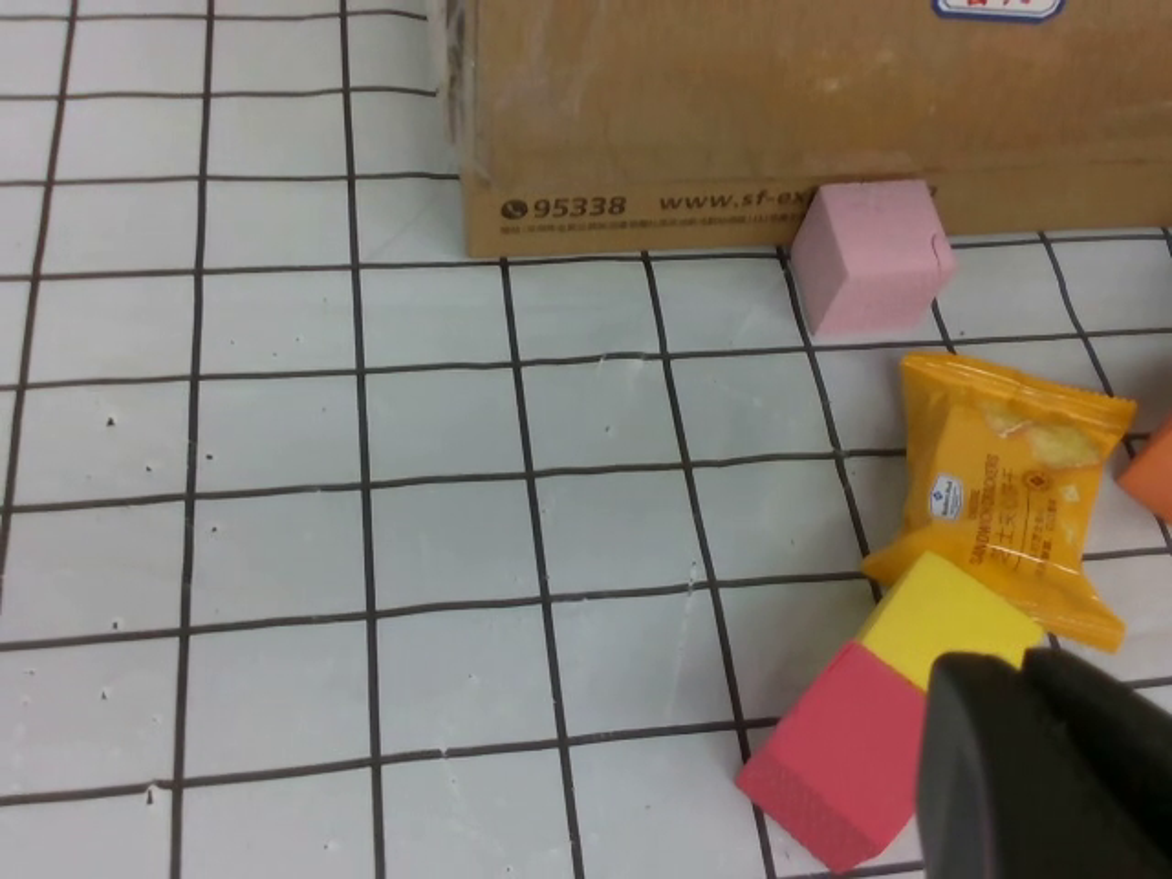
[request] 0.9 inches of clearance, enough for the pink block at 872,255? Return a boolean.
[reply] false
